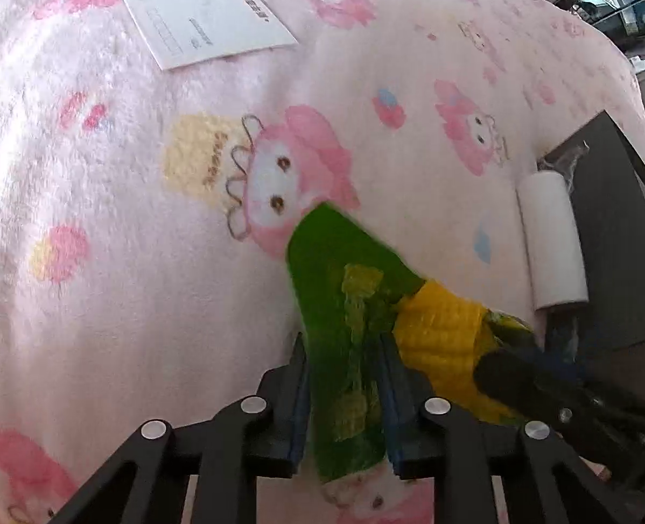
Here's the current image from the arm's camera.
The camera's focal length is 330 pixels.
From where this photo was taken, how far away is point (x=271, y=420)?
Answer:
3 inches
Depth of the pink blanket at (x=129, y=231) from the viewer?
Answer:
4 inches
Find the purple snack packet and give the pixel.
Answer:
No purple snack packet visible
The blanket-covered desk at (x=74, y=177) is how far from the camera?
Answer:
4 inches
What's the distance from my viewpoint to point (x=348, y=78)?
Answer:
7 inches
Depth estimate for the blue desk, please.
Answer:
Not found
